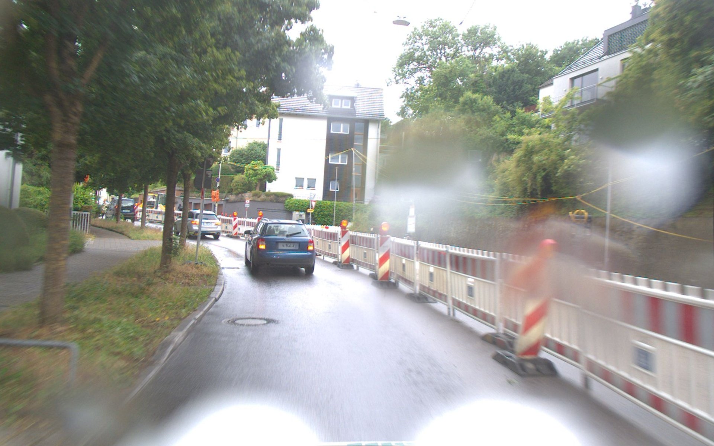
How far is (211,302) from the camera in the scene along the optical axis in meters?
9.84

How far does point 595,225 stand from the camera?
791 inches

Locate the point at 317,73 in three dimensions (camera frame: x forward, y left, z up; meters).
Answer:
(14.00, 1.07, 3.25)

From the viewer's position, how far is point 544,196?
23.7 metres

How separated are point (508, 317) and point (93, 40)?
609 centimetres

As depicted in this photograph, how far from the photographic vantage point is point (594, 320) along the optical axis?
5528mm

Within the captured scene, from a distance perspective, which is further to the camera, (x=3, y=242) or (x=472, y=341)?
(x=3, y=242)

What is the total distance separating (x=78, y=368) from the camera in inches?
196

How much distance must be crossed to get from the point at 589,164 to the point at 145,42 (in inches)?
673

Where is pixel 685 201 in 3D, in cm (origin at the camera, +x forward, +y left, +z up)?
(1652, -888, 47)

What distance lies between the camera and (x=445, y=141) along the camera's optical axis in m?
58.7

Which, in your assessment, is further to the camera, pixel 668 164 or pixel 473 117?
pixel 473 117

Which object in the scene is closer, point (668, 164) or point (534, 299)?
point (534, 299)

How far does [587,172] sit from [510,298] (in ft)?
49.4

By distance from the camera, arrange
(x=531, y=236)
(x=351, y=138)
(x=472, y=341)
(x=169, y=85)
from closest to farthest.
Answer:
(x=472, y=341) < (x=169, y=85) < (x=531, y=236) < (x=351, y=138)

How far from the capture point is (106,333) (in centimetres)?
642

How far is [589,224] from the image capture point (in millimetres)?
18309

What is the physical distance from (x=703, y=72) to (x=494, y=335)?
9029 millimetres

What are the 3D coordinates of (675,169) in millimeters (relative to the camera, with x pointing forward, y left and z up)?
(16766, -8723, 1326)

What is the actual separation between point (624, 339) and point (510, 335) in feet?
5.72

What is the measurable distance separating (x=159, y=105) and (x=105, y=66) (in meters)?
1.68

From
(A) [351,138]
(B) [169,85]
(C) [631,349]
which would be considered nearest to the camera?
(C) [631,349]

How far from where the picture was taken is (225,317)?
881 cm
